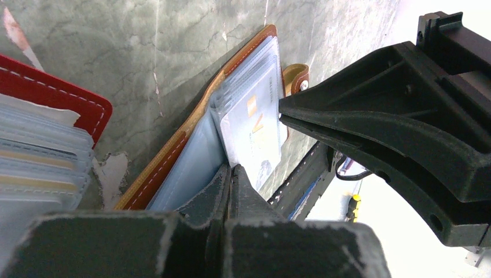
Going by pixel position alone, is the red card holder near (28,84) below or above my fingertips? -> above
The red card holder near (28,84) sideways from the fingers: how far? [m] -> left by 0.053
